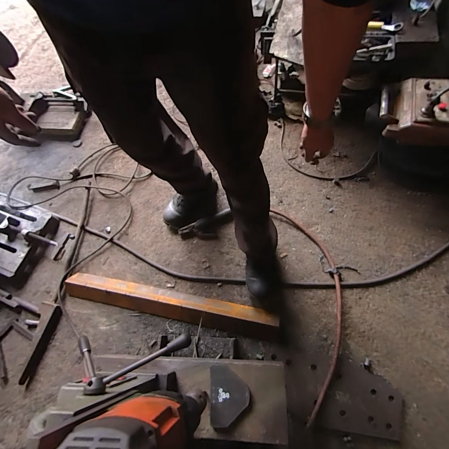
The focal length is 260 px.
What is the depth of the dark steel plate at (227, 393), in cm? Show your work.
Edges: (223, 365), (223, 429)
Physical span: about 17.2 cm
Apparent span = 429 - 365 = 64 px
Depth = focal length * physical span / apparent span = 260 * 17.2 / 64 = 69.9 cm
